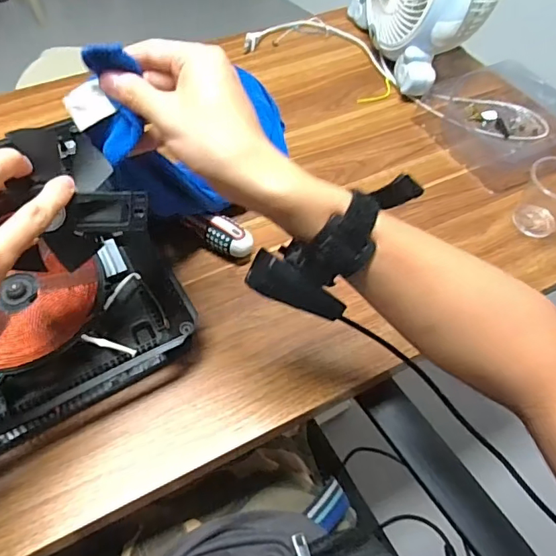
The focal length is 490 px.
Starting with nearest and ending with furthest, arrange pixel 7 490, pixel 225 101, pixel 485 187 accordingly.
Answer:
pixel 225 101
pixel 7 490
pixel 485 187

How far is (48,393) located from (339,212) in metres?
0.31

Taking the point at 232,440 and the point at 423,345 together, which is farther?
the point at 232,440

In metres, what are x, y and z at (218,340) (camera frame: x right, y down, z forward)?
(-0.060, 0.061, 0.493)

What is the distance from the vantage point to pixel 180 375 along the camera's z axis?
1.562 ft

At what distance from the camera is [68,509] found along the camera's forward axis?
400 mm

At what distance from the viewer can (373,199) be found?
1.072ft

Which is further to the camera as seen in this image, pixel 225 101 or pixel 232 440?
pixel 232 440

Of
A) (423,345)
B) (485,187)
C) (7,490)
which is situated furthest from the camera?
(485,187)

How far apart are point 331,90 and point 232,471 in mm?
547

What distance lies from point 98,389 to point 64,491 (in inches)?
3.42

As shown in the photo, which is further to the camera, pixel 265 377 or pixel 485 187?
pixel 485 187

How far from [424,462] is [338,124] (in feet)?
1.46

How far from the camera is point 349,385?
1.600 feet

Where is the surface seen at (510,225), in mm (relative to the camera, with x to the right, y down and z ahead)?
(278, -65, 627)

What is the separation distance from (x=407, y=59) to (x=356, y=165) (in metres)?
0.20

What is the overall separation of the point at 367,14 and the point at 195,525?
0.79 meters

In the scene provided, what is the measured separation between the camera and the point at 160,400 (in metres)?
0.46

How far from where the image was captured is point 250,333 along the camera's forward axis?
1.634ft

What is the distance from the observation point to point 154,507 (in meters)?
0.52

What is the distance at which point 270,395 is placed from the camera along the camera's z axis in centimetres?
46.9

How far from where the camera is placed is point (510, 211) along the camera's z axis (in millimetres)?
637

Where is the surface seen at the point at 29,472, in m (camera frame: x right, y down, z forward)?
(-0.212, 0.166, 0.414)
